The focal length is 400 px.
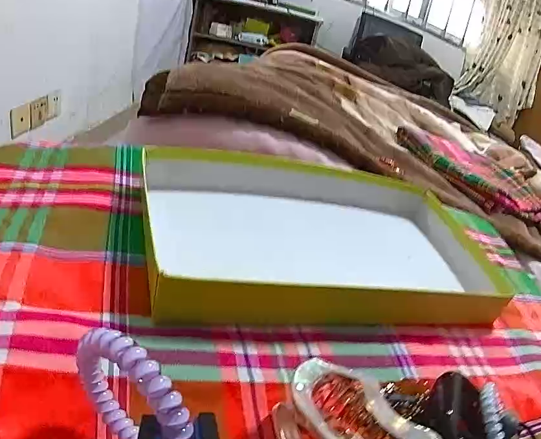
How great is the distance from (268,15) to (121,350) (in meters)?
2.490

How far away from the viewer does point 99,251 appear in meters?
0.222

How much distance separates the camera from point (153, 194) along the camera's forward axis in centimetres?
29.3

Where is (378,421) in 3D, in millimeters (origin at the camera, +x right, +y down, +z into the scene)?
(48, 78, 145)

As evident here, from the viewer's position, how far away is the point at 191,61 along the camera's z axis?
2.301 metres

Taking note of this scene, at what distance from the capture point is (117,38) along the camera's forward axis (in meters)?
1.418

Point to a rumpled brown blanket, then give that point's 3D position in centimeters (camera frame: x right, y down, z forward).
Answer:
(298, 98), at (5.1, -19.1, 61.0)

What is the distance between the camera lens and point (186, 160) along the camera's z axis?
305 mm

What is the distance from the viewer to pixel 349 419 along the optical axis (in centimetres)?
14.7

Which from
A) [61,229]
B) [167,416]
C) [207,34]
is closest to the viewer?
[167,416]

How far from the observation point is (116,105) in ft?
5.181

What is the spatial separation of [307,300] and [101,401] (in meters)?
0.118

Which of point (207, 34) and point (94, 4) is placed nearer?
point (94, 4)

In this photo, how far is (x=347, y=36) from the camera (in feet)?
8.067

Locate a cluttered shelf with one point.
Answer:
(246, 27)

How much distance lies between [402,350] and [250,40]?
2.292m

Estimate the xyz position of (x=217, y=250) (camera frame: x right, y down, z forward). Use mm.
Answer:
(-34, 20, 254)

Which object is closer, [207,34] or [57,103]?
[57,103]

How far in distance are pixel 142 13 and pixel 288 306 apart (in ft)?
5.764
